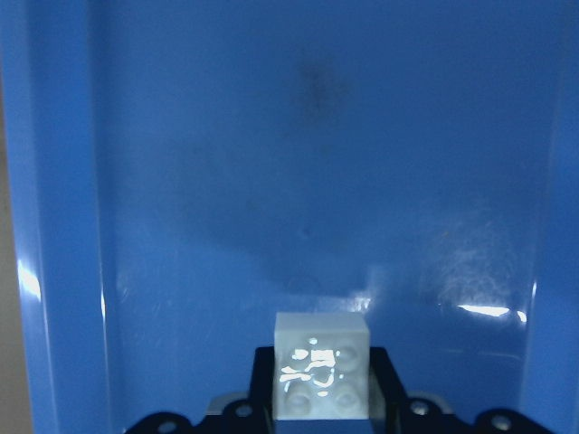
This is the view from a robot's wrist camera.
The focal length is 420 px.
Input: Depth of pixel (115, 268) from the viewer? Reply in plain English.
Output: Pixel (115, 268) lies at roughly 22.2 centimetres from the camera.
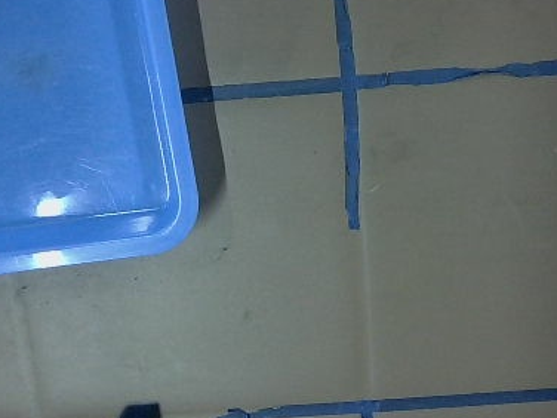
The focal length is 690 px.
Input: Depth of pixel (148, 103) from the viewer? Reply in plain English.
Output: Pixel (148, 103) lies at roughly 46.5 centimetres from the camera.
